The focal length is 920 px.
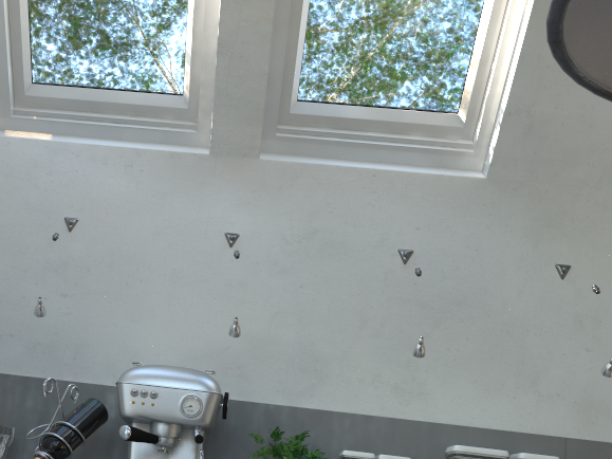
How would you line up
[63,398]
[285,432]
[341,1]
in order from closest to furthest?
[63,398], [285,432], [341,1]

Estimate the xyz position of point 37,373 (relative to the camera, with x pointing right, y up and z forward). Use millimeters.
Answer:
(-928, -497, 3097)

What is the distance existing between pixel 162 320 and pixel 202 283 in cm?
19

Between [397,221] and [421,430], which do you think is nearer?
[421,430]

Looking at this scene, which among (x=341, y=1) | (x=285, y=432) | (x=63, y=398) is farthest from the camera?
(x=341, y=1)

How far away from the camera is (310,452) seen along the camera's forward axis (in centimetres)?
290

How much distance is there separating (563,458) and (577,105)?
3.83 feet

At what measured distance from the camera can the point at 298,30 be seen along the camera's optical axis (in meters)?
3.33

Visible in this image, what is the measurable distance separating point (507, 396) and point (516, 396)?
0.09 ft

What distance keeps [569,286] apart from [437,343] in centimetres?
49

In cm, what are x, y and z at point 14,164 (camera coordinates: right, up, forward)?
(-106, 25, 332)

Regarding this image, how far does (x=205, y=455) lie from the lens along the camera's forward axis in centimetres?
306

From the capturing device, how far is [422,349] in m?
2.94

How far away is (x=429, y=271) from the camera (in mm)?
3343

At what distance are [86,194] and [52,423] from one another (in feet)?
2.98

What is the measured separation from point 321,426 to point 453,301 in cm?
63

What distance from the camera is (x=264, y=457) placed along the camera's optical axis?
294 cm

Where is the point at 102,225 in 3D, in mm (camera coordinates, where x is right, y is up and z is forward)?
(-724, 18, 3280)

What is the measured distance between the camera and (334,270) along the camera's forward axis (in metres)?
3.31

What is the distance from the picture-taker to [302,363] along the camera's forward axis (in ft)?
10.5

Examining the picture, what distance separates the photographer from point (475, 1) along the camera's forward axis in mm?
3336

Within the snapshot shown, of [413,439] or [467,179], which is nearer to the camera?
[413,439]

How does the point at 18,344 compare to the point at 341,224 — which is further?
the point at 341,224
